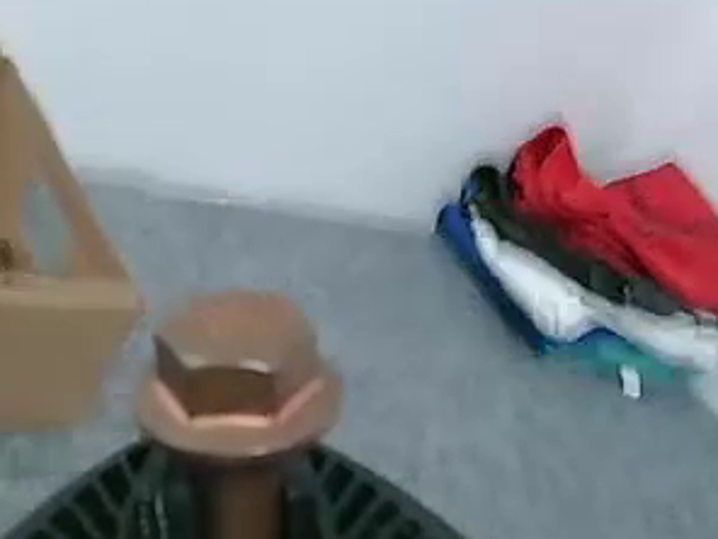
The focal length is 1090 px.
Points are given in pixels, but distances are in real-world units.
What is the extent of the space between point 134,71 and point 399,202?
0.774 feet

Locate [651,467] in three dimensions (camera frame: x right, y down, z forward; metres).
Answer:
(0.170, 0.115, 0.646)

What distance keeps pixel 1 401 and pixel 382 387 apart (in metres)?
0.229

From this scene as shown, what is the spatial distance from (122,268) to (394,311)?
0.264 m

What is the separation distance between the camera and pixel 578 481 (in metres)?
0.591

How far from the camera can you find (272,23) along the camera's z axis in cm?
61.0

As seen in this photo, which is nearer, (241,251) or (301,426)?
(301,426)

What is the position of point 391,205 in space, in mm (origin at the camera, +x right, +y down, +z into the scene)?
(22, -44, 756)

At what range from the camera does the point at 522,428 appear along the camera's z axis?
0.607 meters

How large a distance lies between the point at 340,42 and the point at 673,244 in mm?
273

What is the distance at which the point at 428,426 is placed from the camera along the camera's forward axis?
559mm

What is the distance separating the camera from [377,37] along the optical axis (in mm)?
656

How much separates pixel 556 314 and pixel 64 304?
0.386 meters

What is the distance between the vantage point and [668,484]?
0.640 metres

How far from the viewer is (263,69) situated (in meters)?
0.626

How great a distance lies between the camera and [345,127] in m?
0.688

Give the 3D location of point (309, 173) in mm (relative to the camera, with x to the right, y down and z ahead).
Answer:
(-32, -61, 697)

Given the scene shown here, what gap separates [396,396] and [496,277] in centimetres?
18.5

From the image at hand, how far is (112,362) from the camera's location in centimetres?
40.0

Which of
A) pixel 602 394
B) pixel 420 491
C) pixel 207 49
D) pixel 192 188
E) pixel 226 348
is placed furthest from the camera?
pixel 602 394

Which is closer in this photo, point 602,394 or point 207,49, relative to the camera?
point 207,49

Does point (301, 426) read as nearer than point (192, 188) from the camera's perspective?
Yes

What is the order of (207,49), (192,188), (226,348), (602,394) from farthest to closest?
(602,394)
(192,188)
(207,49)
(226,348)
